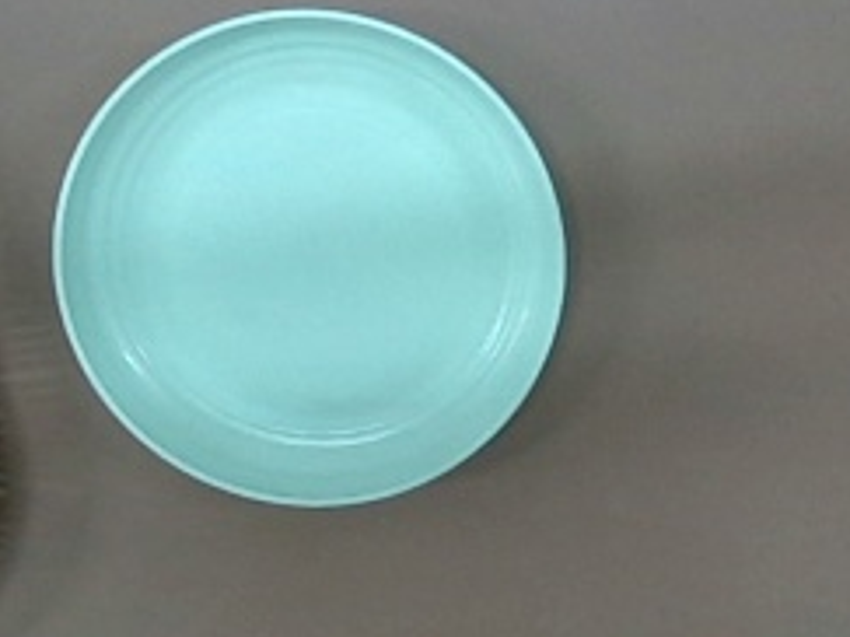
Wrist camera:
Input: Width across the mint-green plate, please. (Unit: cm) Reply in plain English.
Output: Somewhere near 19.7 cm.
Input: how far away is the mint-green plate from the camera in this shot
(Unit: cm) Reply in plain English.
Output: It's about 54.1 cm away.
